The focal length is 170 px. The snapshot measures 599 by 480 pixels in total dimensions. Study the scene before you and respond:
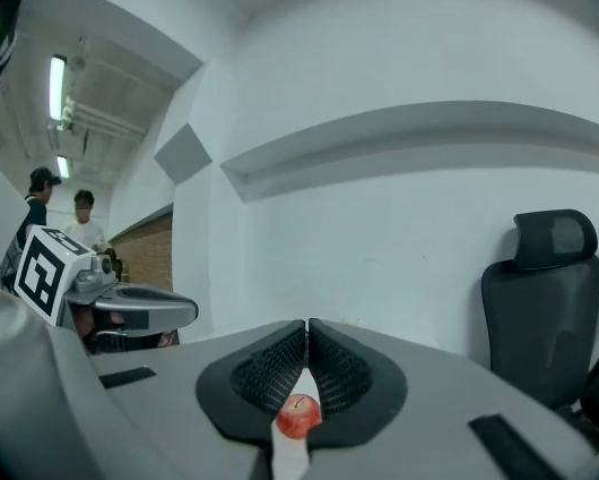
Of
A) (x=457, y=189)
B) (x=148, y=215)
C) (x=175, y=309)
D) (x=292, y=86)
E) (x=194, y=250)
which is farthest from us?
(x=148, y=215)

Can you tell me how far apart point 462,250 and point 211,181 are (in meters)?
1.009

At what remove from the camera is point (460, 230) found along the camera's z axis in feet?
1.411

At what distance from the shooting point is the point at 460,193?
42.8cm

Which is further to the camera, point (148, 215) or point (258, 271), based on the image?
point (148, 215)

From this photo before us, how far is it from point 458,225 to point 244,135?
888mm

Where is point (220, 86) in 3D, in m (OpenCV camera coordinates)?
(-0.437, -0.827, 0.694)

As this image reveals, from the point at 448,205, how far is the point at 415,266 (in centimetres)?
23.5

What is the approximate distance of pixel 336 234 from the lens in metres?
0.629

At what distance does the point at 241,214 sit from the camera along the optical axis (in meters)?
0.835

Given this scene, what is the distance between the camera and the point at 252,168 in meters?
0.787

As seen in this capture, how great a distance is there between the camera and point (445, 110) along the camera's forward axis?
346 millimetres

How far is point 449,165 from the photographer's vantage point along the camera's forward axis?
1.452ft

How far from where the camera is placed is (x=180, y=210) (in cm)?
84.7

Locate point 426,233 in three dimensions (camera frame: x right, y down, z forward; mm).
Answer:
(419, -18, 485)

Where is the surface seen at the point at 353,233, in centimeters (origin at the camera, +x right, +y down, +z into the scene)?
(19.4, -2.2, 60.0)

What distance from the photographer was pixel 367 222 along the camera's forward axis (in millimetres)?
576

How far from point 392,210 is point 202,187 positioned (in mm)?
818

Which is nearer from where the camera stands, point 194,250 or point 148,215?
point 194,250

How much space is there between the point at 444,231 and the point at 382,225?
21.2 cm

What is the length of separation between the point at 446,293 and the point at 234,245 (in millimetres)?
881

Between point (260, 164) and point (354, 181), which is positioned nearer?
point (354, 181)

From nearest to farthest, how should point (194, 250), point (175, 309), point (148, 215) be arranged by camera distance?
point (175, 309)
point (194, 250)
point (148, 215)
